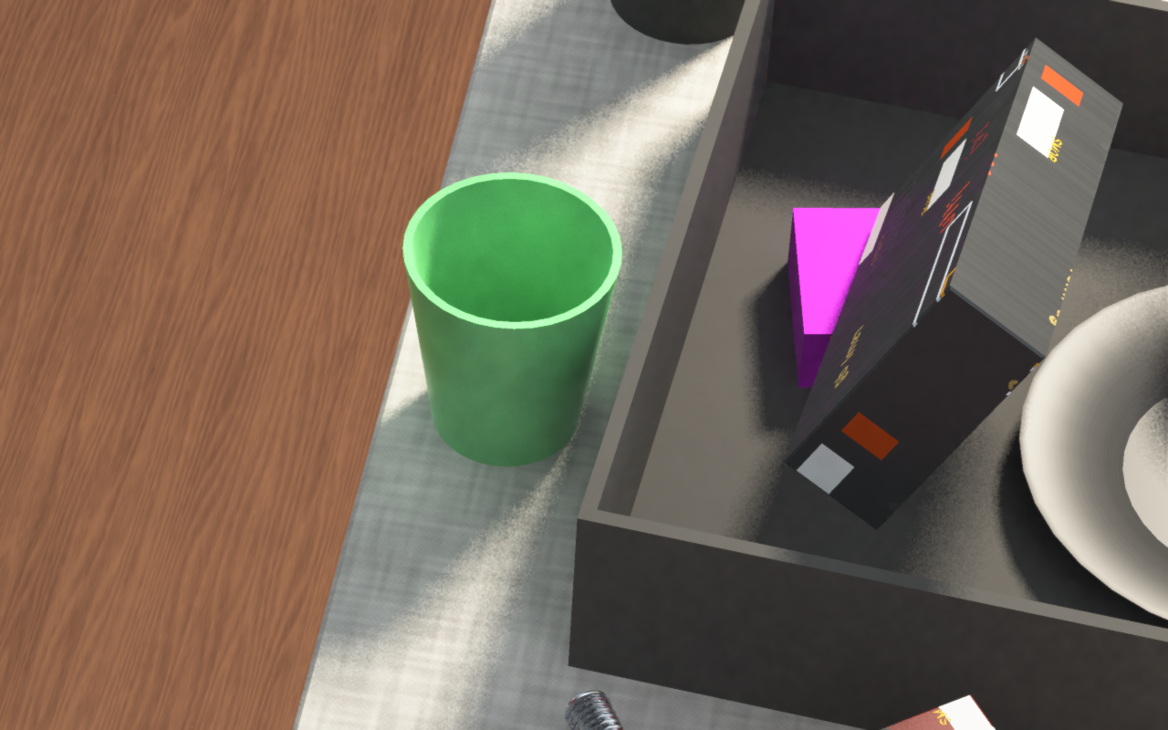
Could you estimate how far the box at (956, 286) is from the camera? 1.43 m
Please tell me the depth of the cup at (509, 276) as seen from the camera. 1.58 m
How far does the point at (719, 286) lie from the point of view of this shot? 1.64 m
Estimate the real-world distance between the cup at (509, 276) and the box at (956, 286). 0.21 m
camera to the point at (1008, 726) distance pls 1.48 m
